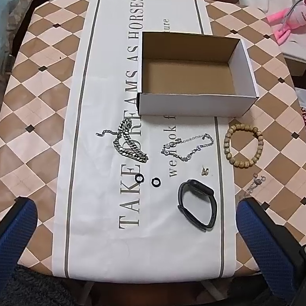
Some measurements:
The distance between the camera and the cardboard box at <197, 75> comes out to 41 centimetres.
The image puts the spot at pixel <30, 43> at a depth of 41 centimetres.
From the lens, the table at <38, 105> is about 37 centimetres away.
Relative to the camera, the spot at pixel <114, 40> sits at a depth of 43 centimetres.
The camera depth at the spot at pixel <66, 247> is 32 centimetres.
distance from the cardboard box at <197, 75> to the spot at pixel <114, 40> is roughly 17 centimetres
